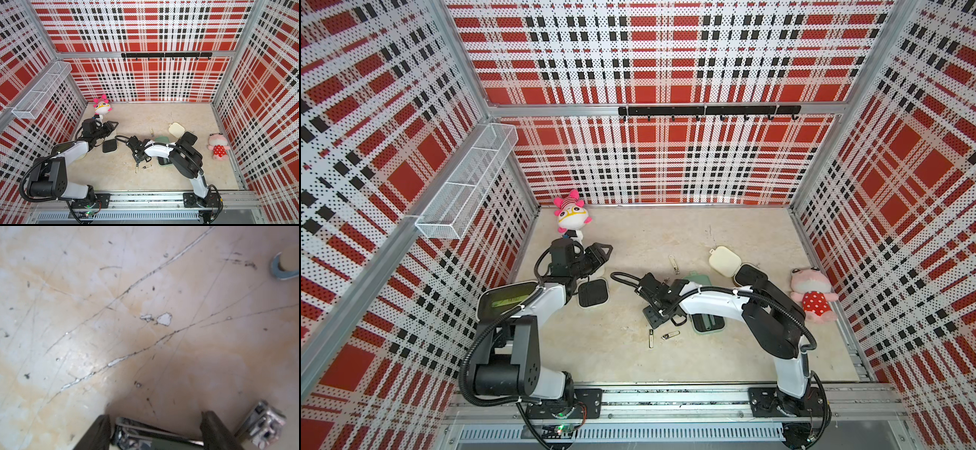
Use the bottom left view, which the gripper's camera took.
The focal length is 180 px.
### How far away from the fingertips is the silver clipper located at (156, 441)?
Around 0.6 cm.

